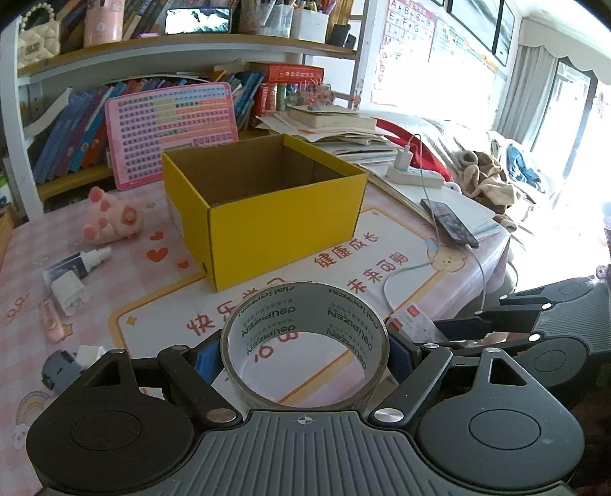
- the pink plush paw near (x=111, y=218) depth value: 0.347 m
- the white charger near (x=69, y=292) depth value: 0.265 m
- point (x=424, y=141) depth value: 1.285 m
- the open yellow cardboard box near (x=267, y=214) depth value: 0.315 m
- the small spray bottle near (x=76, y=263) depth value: 0.299 m
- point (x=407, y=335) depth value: 0.208 m
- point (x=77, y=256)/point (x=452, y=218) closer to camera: point (x=77, y=256)
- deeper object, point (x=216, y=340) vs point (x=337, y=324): point (x=337, y=324)
